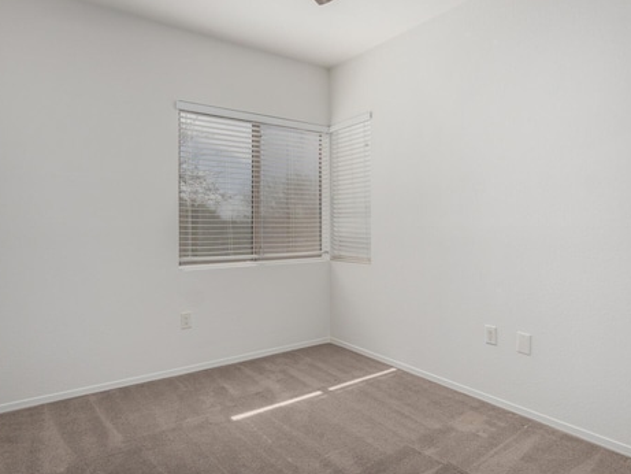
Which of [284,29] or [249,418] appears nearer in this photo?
[249,418]

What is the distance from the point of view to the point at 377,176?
363cm

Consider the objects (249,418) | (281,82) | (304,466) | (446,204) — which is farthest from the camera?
(281,82)

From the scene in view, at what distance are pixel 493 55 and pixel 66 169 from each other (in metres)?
2.86

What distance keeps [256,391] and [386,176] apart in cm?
192

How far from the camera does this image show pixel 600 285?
7.57 feet

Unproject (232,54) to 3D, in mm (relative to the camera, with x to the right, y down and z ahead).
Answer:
(-686, -1502, 3484)

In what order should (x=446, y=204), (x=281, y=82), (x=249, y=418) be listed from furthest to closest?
(x=281, y=82) → (x=446, y=204) → (x=249, y=418)

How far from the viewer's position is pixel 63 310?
2.80m

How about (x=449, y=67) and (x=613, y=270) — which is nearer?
(x=613, y=270)

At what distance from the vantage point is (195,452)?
86.6 inches

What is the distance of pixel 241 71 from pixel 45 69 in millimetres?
1426

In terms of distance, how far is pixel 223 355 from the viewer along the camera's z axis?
11.6 ft

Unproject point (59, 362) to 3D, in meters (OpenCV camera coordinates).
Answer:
(-1.66, 0.81, 2.80)

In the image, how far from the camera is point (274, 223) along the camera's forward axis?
12.6 ft

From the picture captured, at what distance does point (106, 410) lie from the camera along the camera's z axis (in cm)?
268

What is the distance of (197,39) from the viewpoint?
331cm

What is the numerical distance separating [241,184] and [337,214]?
3.28 ft

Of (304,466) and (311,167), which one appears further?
(311,167)

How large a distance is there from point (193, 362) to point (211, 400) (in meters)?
0.60

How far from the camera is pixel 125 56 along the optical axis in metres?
2.99

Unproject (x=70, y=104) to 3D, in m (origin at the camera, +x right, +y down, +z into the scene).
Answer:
(-1.61, -0.87, 2.79)

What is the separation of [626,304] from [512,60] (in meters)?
1.53
